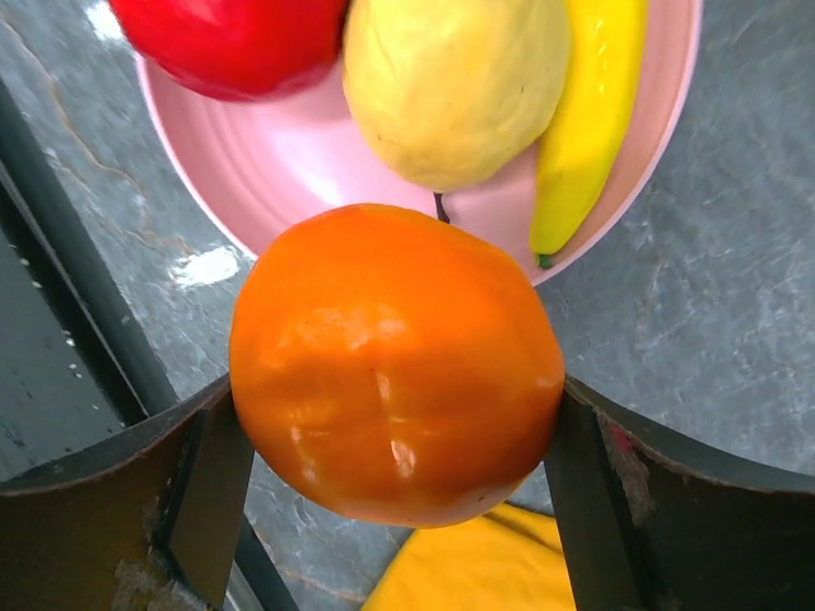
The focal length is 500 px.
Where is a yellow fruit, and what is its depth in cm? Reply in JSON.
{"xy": [453, 82], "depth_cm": 13.5}
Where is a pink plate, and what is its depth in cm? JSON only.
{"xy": [264, 166], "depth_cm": 21.0}
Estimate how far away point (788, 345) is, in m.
0.252
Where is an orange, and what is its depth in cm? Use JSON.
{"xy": [397, 374], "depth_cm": 9.7}
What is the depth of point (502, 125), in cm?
14.3
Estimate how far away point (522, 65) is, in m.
0.135
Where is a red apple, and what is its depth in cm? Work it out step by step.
Pixel: (231, 50)
Endpoints: (136, 50), (339, 50)
Span in pixels = 339 - 136 = 203 px
Physical span ≈ 5.9 cm
Depth = focal length × physical span / span in pixels = 500 × 5.9 / 203 = 14.5 cm
